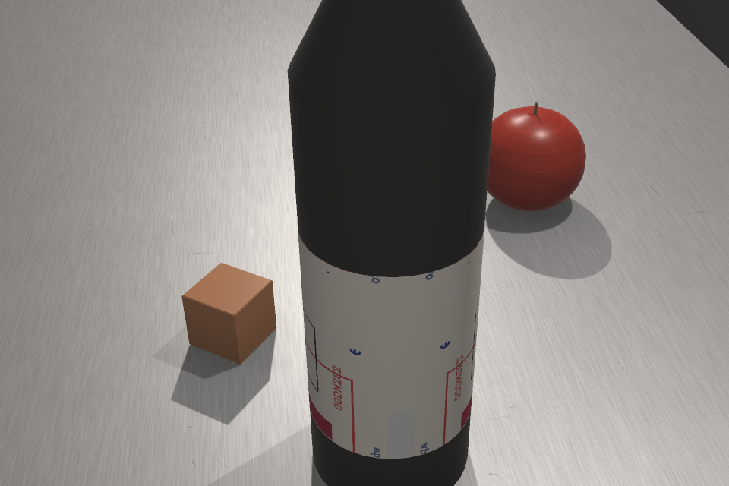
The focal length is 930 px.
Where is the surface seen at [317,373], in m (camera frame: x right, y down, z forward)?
(-0.024, 0.065, 0.461)

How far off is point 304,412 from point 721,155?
0.454m

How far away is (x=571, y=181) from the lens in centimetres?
68.8

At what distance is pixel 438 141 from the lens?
0.367 metres

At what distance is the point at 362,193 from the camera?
379mm

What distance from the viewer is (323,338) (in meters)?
0.440

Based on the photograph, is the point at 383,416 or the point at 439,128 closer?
the point at 439,128

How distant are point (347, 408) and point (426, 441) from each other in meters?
0.045

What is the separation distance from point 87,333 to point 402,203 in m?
0.314

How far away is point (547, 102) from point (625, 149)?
0.104m

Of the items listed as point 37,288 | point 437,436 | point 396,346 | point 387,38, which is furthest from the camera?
point 37,288

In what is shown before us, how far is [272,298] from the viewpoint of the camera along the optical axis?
0.596 meters

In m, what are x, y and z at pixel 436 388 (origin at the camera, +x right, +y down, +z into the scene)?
(0.035, 0.070, 0.447)

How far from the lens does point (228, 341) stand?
577 mm

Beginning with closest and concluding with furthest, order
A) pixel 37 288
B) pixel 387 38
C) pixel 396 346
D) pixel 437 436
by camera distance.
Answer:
pixel 387 38
pixel 396 346
pixel 437 436
pixel 37 288

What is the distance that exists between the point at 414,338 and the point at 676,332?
0.256 m

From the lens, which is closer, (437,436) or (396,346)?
(396,346)

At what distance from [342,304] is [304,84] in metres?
0.103

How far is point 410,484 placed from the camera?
1.575ft

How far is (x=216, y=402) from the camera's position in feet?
1.830

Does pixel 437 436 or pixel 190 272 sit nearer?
pixel 437 436

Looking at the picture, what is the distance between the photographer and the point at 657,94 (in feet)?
2.913

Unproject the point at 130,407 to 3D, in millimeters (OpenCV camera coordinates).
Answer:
(-140, 99, 555)
